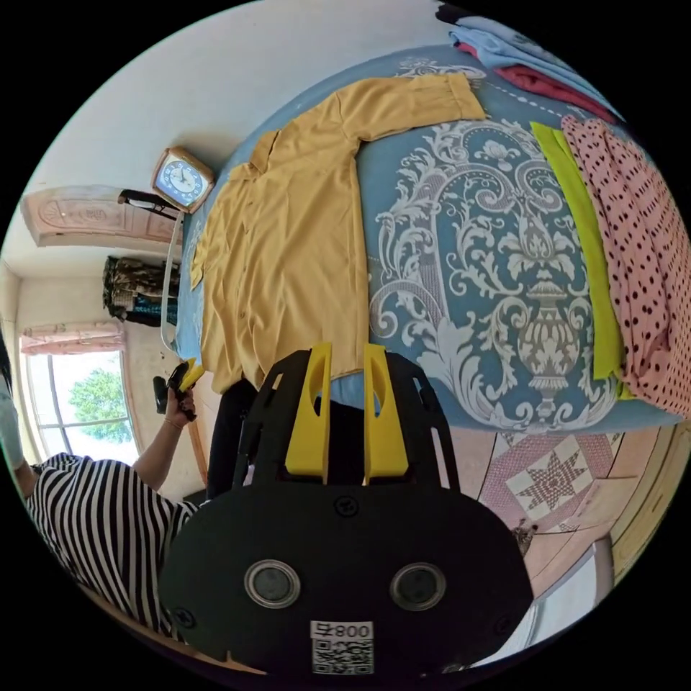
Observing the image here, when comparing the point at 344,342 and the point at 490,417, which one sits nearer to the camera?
the point at 490,417

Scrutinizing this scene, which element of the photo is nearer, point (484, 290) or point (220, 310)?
point (484, 290)

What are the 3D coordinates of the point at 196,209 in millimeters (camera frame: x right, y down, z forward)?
(-916, -875, 836)

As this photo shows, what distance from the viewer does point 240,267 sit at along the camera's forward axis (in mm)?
466

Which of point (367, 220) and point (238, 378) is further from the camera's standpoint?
point (238, 378)

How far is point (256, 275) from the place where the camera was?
40.8cm

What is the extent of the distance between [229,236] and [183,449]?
3.85 meters

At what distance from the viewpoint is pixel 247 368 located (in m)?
0.41

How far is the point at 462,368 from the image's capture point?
0.20 metres

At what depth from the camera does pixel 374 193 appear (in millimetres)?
254

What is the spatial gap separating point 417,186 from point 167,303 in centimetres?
290.0

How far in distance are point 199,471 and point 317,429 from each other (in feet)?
14.61

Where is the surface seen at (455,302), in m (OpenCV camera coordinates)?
(0.121, -0.056, 0.203)

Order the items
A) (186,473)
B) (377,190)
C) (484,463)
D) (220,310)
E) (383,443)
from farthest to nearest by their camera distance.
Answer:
(186,473), (484,463), (220,310), (377,190), (383,443)

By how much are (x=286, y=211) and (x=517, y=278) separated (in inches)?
16.63

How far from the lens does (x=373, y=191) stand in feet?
0.83

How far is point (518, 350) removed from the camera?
0.17 metres

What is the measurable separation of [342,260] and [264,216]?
29.9 centimetres

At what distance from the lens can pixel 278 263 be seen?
360mm

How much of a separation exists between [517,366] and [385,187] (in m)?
0.30

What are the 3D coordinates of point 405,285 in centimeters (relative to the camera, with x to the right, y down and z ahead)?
(7.2, -8.3, 23.6)

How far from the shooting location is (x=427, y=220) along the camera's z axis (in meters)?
0.21

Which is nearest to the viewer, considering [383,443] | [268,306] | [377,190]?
[383,443]
